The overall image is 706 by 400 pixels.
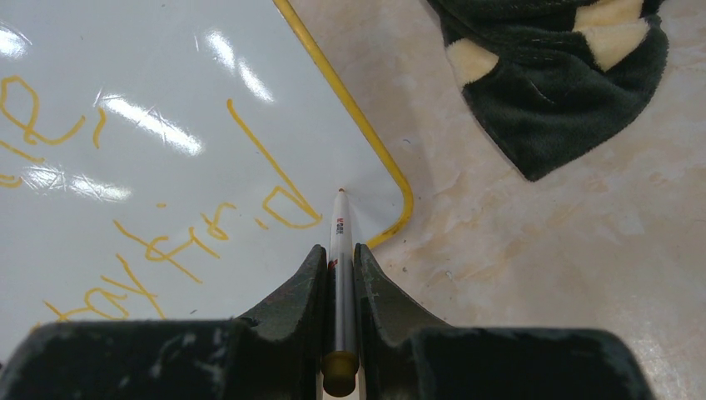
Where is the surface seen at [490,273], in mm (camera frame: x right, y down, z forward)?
(87, 45, 226)

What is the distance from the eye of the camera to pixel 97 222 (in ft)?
0.721

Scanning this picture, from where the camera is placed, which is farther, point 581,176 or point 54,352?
point 581,176

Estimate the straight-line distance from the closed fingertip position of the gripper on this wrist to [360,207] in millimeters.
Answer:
75

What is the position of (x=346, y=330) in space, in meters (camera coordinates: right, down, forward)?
(-0.002, 0.034, 0.096)

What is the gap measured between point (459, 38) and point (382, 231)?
0.172m

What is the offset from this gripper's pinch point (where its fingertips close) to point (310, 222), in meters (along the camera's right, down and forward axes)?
(-0.022, -0.008, 0.076)

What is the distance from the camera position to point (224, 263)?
237 mm

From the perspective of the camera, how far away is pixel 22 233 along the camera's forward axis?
0.725 ft

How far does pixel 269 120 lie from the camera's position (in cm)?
19.6

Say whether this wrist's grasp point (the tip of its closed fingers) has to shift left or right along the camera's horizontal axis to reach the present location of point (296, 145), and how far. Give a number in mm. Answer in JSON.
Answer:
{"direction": "left", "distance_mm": 28}

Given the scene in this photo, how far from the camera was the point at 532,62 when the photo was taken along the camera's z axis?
240 millimetres

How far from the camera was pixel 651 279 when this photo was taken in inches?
7.58

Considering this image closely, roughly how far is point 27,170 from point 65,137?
3.4cm

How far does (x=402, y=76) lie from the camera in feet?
1.013

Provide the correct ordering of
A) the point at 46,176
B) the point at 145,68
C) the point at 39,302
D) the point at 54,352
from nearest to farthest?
the point at 54,352 → the point at 145,68 → the point at 46,176 → the point at 39,302

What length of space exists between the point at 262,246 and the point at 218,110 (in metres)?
0.088

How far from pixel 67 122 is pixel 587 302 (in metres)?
0.303

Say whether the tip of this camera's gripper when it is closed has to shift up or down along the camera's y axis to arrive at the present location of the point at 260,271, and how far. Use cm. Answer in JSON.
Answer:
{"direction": "down", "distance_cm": 2.5}

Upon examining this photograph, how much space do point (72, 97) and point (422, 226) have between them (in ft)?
0.722

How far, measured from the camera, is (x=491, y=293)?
0.223 meters

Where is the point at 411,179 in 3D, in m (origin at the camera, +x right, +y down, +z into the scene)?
(0.044, -0.017, 0.271)

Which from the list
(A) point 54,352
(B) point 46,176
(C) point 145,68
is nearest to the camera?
(A) point 54,352

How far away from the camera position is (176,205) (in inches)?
8.52

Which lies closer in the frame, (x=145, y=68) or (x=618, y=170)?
(x=145, y=68)

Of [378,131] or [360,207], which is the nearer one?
[360,207]

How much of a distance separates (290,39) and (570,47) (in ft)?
0.581
